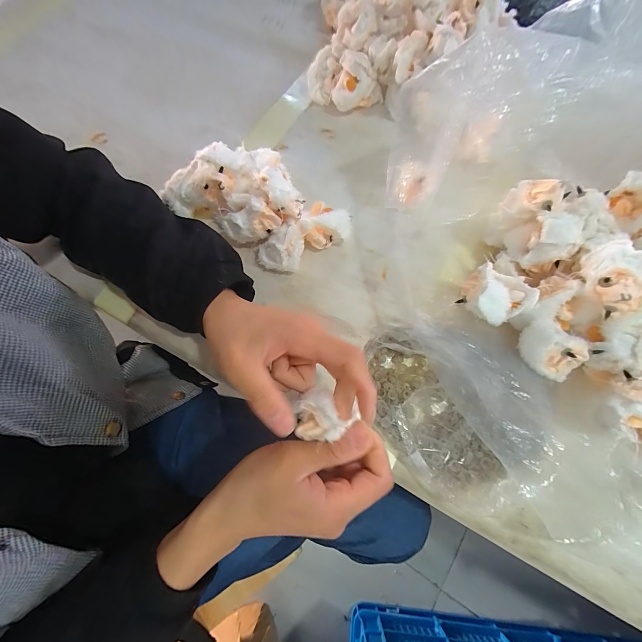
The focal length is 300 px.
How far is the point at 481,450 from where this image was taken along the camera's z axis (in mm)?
274

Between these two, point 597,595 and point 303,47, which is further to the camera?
point 303,47

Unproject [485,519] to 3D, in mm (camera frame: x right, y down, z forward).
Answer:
(142, 172, 261)

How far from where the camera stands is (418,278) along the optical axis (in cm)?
34.0

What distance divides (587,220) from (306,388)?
1.021 feet

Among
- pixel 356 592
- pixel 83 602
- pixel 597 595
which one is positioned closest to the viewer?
pixel 83 602

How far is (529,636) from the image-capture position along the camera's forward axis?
745 millimetres

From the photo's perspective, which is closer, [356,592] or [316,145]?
[316,145]

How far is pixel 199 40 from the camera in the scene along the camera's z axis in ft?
1.602

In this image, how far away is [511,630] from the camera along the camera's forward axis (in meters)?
0.753

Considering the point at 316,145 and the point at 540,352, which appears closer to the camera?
the point at 540,352

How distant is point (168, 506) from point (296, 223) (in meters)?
0.331

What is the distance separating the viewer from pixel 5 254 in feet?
0.764

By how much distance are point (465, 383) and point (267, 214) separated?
0.791 ft

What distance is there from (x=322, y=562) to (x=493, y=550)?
19.02 inches

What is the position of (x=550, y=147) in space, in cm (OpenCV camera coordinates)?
(26.2, -19.8, 34.4)

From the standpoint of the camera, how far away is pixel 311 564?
2.876 feet

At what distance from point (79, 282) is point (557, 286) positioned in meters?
0.482

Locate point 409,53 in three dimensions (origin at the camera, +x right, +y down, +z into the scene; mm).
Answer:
(104, -314, 355)

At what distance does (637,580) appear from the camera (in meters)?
0.248

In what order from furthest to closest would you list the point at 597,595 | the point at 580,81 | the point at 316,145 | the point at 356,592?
the point at 356,592 > the point at 316,145 > the point at 580,81 > the point at 597,595

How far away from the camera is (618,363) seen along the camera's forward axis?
25.3 centimetres

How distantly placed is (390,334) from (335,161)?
255 millimetres
